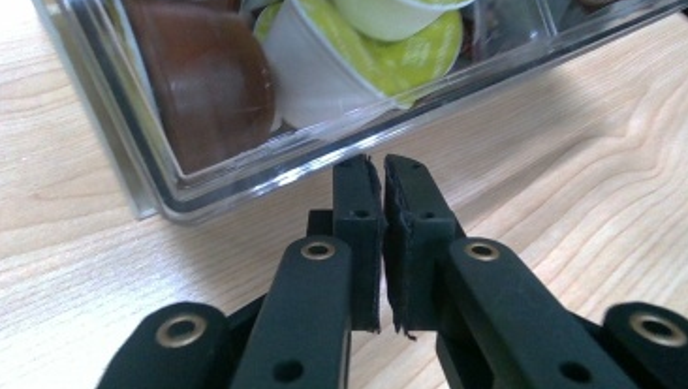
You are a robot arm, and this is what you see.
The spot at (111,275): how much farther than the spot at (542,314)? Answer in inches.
3.4
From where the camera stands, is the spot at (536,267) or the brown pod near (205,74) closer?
brown pod near (205,74)
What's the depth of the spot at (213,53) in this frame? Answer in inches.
3.7
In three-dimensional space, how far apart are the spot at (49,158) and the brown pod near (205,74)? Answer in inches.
4.3
